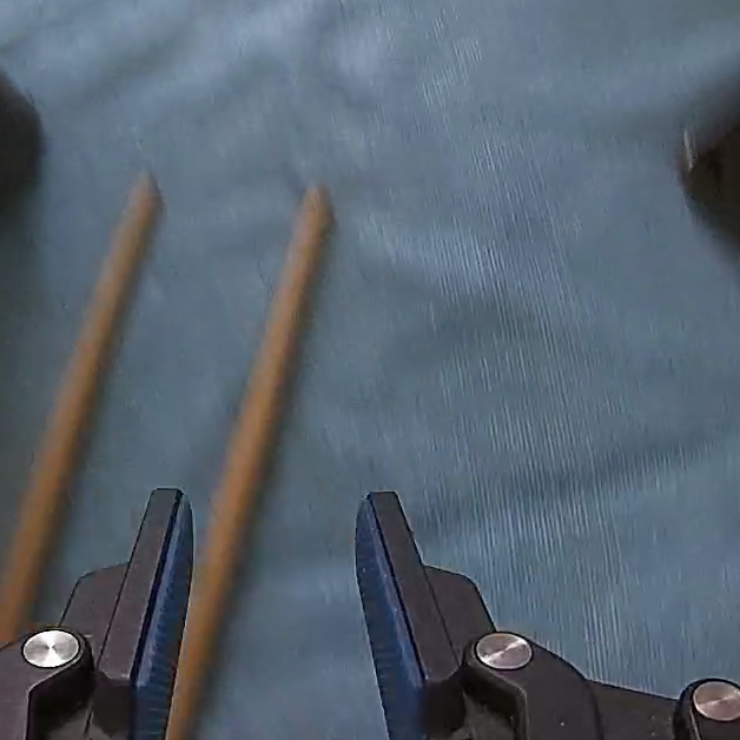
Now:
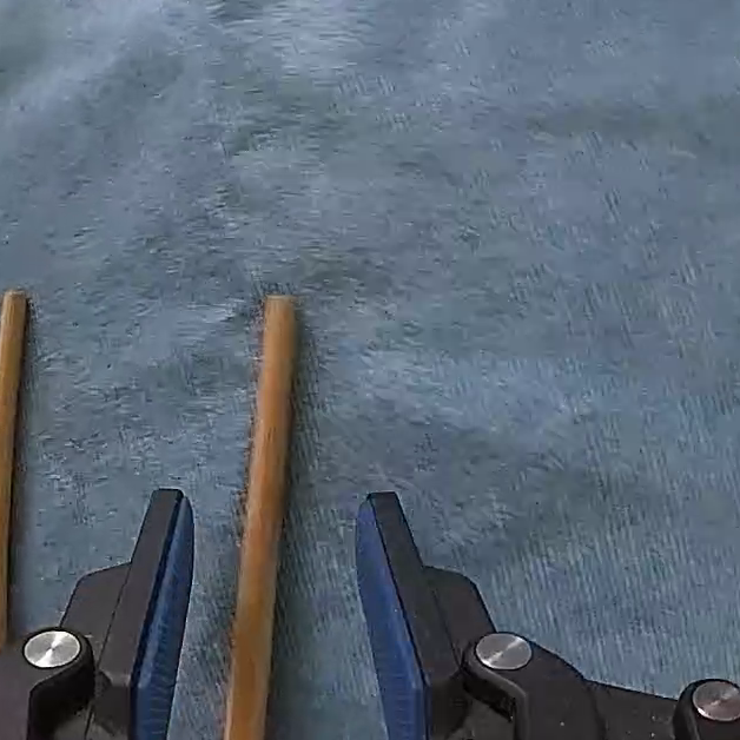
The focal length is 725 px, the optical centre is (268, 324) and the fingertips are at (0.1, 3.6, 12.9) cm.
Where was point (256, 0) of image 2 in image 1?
[334, 35]
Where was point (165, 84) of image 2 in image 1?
[270, 75]
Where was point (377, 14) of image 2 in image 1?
[410, 47]
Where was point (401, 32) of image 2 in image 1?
[423, 57]
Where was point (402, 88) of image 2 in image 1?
[416, 87]
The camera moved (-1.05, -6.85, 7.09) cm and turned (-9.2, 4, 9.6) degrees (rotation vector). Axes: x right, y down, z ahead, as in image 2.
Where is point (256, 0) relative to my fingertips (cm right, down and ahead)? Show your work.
Same point in image 1: (334, 35)
Lens distortion: too large to triangulate
Depth ~ 14.7 cm
Right of the camera ~ -0.3 cm
Down from the camera ~ -7.1 cm
Offset = (right, down, depth) - fingertips = (-0.3, -7.1, 14.7) - (0.1, 3.6, 12.9) = (-0.4, -10.7, 1.8) cm
Between the fingers? no
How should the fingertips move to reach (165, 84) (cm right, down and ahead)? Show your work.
Same point in image 1: (270, 75)
Lens distortion: small
Corrected for the turn = (270, 75) rotated by (9.2, -4, -9.6) degrees = (163, -57)
Parallax in y = -57 - 84 = -141 px
Pixels from centre = -57 - 324 = -381 px
Depth = (focal length * move down - pixels from centre * move ahead) / parallax = (725 * (-6.85) - (-381) * 7.09) / (-141) = (-4966.25 - (-2701.29)) / (-141) = -2264.96 / (-141) = 16.1 cm
Right of the camera ~ -2.4 cm
Down from the camera ~ -5.6 cm
Offset = (right, down, depth) - fingertips = (-2.4, -5.6, 16.1) - (0.1, 3.6, 12.9) = (-2.5, -9.2, 3.2) cm
Between the fingers? no
